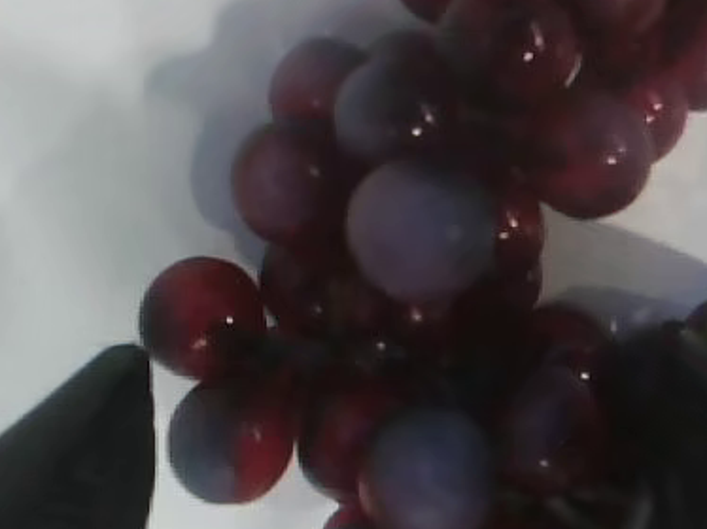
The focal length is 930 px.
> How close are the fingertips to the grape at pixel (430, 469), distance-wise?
0.8 centimetres
